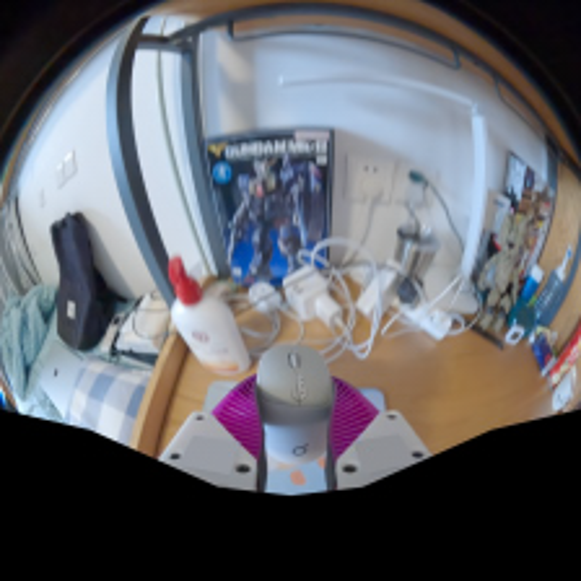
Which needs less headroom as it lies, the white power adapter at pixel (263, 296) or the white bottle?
Of the white power adapter at pixel (263, 296) and the white bottle, the white power adapter is less tall.
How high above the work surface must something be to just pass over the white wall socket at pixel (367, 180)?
The top of the white wall socket at pixel (367, 180) is 23.8 cm above the work surface.
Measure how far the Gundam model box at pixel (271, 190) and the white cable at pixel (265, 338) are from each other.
The straight-line distance between the Gundam model box at pixel (271, 190) and the white cable at pixel (265, 338) is 23.7 cm.
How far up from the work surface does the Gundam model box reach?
In this pose, the height of the Gundam model box is 29.2 cm.
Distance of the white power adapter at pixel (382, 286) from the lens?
The camera is separated from the white power adapter at pixel (382, 286) by 32.6 cm.
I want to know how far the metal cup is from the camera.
From the look of it, the metal cup is 35.2 cm from the camera.
